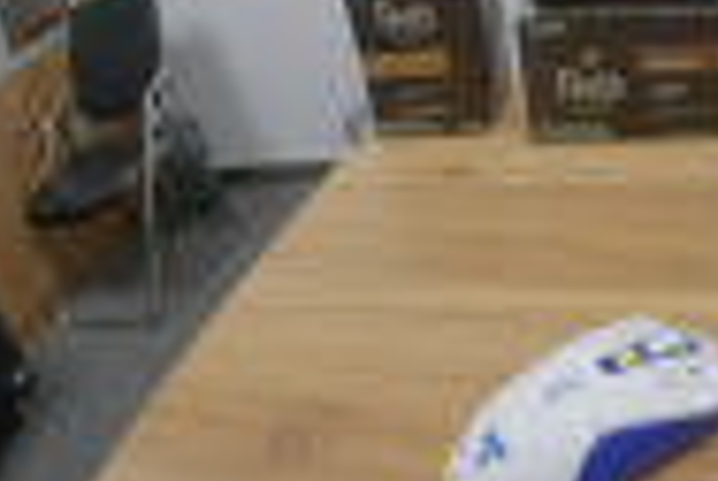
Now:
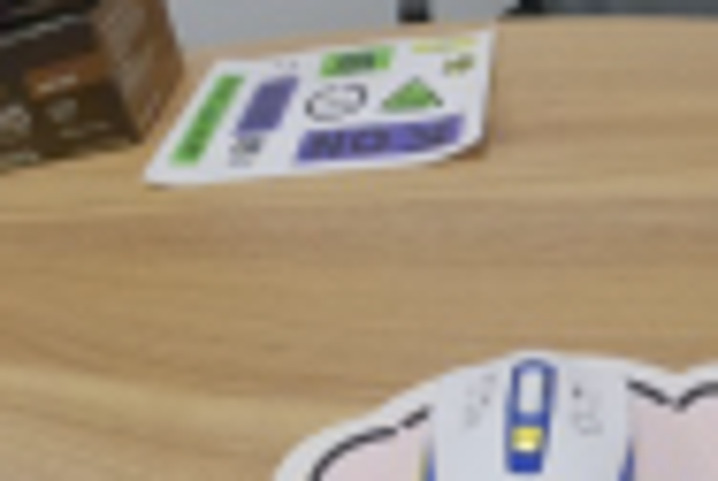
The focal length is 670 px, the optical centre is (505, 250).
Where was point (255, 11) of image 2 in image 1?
hidden
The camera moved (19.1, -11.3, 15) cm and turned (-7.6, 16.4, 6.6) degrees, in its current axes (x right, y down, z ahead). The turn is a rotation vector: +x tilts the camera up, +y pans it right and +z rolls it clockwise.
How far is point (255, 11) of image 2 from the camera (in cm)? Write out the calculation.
Match in image 1: hidden, so can't triangulate
Depth ~ 161.6 cm
